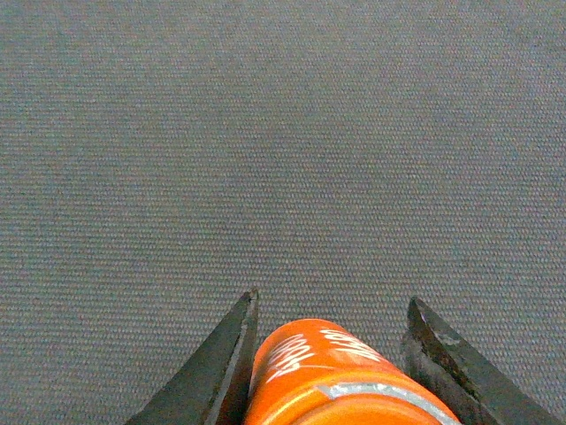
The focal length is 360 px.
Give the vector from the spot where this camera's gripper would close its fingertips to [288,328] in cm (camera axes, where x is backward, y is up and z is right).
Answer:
(-0.5, -0.9, -0.9)

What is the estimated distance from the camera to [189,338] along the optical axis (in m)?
0.14

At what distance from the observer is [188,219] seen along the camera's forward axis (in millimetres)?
157

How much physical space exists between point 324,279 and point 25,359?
118 mm

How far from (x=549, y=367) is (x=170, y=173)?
0.17 metres

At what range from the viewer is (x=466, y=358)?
0.07 meters

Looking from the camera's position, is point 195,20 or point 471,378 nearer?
point 471,378

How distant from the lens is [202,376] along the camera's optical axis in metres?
0.07

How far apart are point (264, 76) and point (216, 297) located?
0.12 m

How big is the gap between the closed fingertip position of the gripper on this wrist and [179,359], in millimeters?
68

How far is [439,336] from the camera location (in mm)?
79

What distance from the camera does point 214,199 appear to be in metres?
0.16

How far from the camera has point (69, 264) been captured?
14.9 centimetres

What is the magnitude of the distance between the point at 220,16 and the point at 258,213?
0.12 meters

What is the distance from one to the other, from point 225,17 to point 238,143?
0.274ft

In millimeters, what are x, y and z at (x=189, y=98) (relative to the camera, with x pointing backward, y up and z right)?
(-179, 62, -50)

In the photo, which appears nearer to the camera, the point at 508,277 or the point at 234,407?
the point at 234,407

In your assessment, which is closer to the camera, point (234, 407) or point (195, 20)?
point (234, 407)

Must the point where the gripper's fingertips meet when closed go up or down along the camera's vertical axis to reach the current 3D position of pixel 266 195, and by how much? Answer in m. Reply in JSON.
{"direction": "up", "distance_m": 0.034}

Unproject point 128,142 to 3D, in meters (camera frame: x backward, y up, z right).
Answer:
(-0.170, 0.038, -0.077)

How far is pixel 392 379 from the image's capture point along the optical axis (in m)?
0.06

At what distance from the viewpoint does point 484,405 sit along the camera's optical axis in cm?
6.2

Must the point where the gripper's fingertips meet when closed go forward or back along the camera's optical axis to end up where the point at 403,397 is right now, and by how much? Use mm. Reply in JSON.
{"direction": "back", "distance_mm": 41}

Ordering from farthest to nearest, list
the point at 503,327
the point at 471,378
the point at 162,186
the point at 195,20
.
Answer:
the point at 195,20, the point at 162,186, the point at 503,327, the point at 471,378

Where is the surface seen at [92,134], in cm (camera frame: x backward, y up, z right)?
(-17.2, 4.2, -9.6)

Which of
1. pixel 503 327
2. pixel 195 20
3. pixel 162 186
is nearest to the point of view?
pixel 503 327

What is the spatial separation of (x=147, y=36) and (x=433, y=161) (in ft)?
0.54
